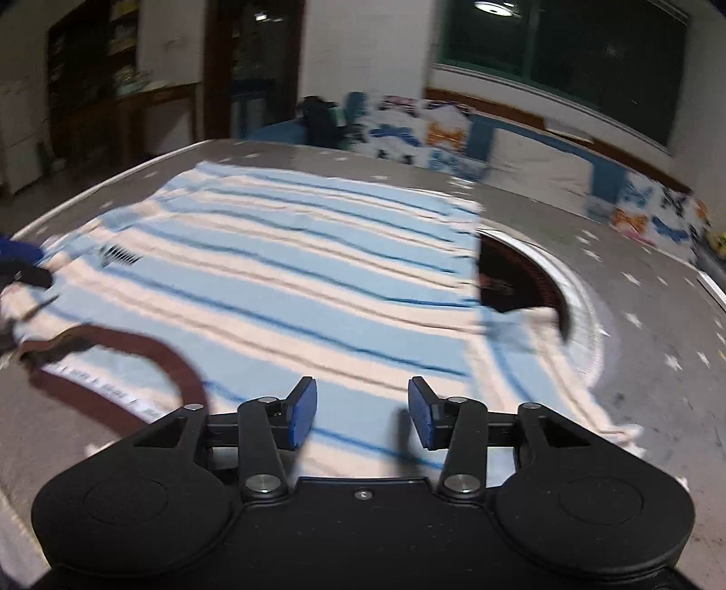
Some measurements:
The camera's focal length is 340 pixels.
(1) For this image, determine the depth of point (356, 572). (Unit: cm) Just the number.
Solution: 3.8
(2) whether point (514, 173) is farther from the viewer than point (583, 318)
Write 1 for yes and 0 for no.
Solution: 1
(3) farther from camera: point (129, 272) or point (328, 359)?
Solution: point (129, 272)
